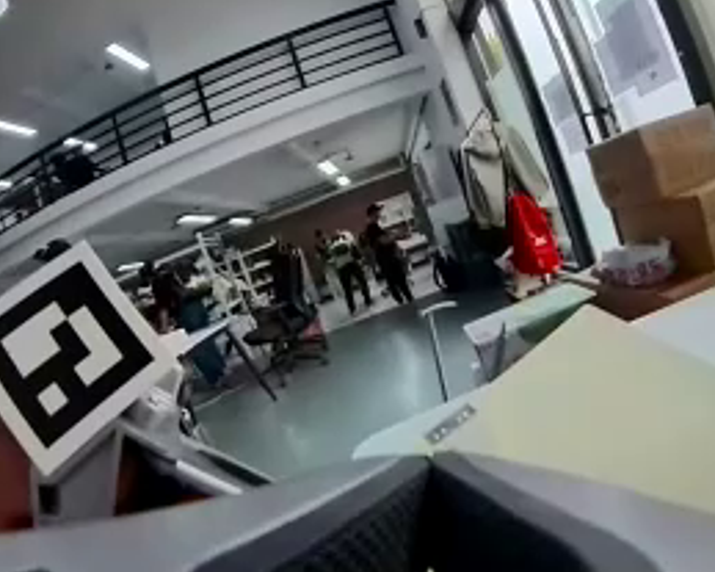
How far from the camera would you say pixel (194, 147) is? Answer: 478 centimeters
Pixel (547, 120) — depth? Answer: 251 centimeters
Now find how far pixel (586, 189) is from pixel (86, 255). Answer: 277 centimeters
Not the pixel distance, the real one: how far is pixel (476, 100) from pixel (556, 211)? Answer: 138 centimeters
